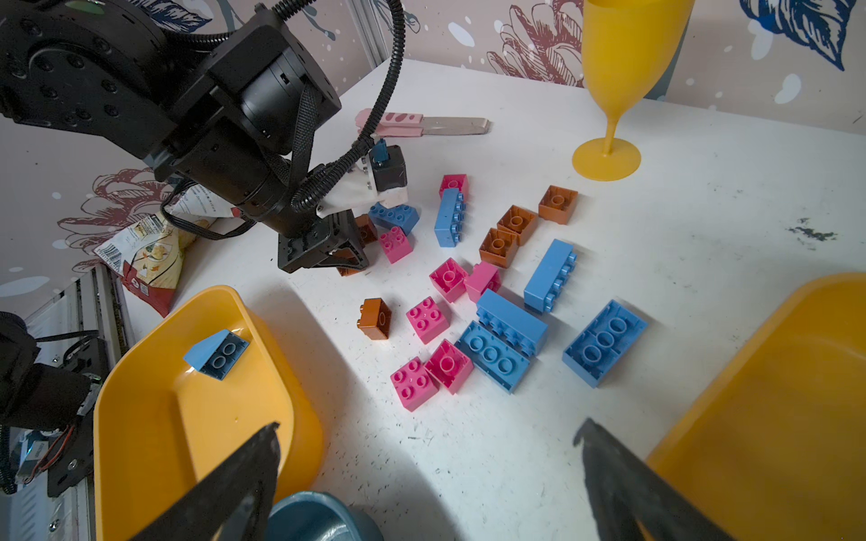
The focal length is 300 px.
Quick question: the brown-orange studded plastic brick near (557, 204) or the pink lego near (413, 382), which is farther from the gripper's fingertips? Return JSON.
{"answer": "brown-orange studded plastic brick"}
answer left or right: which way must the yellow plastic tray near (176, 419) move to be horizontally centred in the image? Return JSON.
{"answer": "right"}
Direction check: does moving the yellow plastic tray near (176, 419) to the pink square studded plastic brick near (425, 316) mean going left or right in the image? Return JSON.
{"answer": "right"}
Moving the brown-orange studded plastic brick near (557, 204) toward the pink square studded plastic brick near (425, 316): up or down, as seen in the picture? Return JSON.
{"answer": "down"}
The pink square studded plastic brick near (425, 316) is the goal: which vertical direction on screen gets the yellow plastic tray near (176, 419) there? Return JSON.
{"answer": "up"}
